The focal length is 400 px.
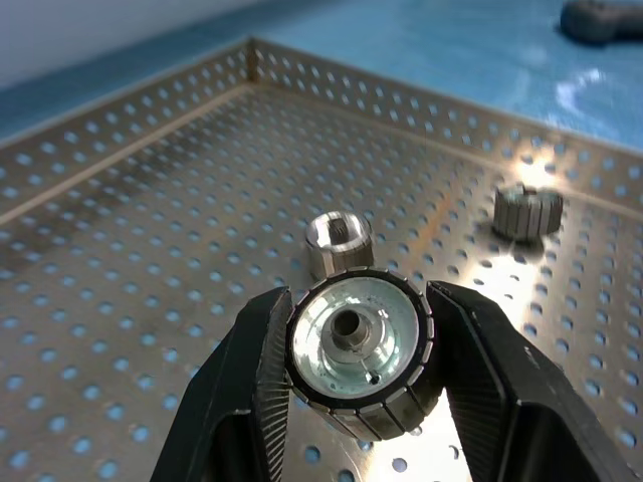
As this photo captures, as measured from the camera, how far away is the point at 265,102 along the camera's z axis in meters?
0.356

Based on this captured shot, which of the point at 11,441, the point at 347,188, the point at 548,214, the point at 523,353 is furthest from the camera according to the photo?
the point at 347,188

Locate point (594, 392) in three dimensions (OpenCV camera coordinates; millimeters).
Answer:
(126, 70, 181)

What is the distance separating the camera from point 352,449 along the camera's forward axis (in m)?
0.154

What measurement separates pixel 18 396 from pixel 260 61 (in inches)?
12.21

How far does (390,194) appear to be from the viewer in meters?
0.280

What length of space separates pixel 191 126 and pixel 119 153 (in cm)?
6.0

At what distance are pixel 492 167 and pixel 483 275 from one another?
11.2 cm

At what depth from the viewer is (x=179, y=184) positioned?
27.3cm

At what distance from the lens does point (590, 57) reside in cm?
48.0

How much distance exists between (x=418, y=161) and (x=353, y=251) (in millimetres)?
134

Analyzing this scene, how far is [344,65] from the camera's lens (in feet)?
1.092

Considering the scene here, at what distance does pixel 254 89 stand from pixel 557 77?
1.101ft

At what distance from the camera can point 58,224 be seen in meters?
0.240

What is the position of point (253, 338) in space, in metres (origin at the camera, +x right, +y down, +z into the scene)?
(-0.013, 0.019, 0.078)

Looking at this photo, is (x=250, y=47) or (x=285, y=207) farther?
(x=250, y=47)

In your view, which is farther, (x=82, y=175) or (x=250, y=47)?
(x=250, y=47)

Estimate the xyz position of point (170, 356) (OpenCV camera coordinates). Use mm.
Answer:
(-72, 55, 187)

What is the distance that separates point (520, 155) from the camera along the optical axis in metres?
0.291

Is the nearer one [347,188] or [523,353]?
[523,353]

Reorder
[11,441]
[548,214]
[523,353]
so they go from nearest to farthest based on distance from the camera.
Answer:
[523,353] < [11,441] < [548,214]

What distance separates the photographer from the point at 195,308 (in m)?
0.207

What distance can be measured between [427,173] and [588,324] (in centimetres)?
14.5
